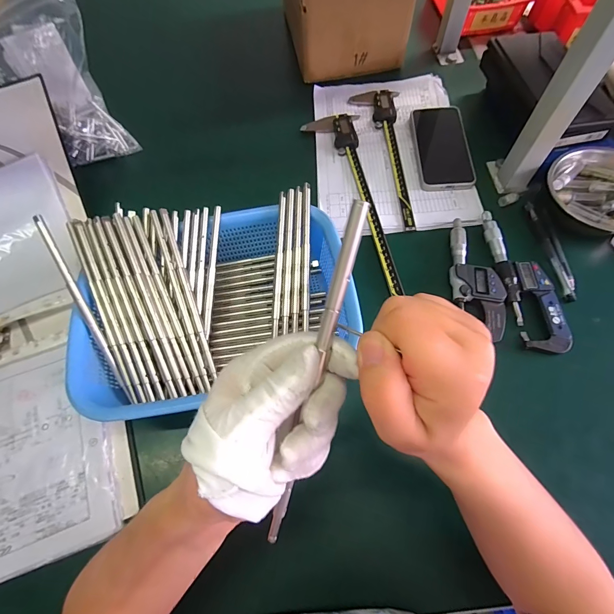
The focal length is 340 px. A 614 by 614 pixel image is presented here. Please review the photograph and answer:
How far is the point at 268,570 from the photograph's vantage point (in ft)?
1.012

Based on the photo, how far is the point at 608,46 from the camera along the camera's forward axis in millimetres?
300

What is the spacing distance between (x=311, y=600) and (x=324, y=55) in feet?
2.293

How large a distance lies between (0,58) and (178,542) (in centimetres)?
68.5

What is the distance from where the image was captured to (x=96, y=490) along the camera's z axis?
337 mm

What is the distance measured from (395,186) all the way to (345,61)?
0.814ft

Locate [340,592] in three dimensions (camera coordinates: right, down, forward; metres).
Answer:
(0.029, 0.248, 0.296)

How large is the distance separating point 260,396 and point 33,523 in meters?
0.331

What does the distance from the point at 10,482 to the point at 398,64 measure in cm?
77.2

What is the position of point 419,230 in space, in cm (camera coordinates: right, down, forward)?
(14.8, -10.1, 44.7)

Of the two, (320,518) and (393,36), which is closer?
(320,518)

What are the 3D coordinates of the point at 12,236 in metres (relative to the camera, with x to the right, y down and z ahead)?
(-0.387, -0.093, 0.448)

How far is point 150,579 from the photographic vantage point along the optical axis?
0.688ft

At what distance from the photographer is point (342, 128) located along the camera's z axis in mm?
515

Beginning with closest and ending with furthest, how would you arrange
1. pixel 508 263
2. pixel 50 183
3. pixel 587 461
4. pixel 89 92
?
pixel 587 461 < pixel 508 263 < pixel 50 183 < pixel 89 92

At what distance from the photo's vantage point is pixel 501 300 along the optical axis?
38.6 cm

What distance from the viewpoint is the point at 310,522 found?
32.4cm

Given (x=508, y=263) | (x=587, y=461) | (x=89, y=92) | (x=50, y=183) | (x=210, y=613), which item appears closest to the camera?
(x=210, y=613)

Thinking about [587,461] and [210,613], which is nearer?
[210,613]

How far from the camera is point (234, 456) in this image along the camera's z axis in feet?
0.505

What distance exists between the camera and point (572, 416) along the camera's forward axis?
33.7 cm

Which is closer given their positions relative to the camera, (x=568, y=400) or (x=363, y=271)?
(x=568, y=400)

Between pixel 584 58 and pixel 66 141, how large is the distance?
2.078 feet
